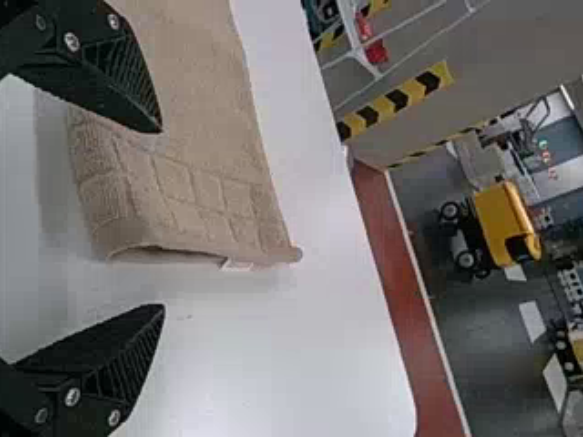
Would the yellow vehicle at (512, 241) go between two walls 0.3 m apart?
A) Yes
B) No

B

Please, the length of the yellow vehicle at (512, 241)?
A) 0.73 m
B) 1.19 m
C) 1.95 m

A

